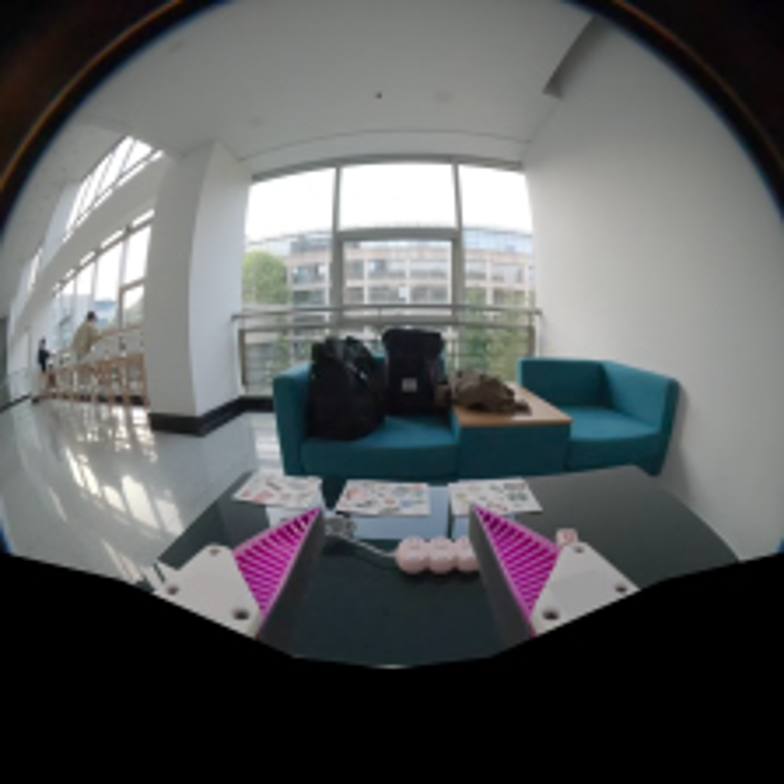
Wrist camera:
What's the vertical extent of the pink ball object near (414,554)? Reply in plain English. In this pose, the height of the pink ball object near (414,554) is 3.6 centimetres.
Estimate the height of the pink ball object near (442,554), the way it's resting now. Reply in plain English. The pink ball object near (442,554) rises 3.8 centimetres from the table.
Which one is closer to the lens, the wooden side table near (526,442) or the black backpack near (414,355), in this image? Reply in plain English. The nearer to the camera, of the wooden side table near (526,442) and the black backpack near (414,355), is the wooden side table.
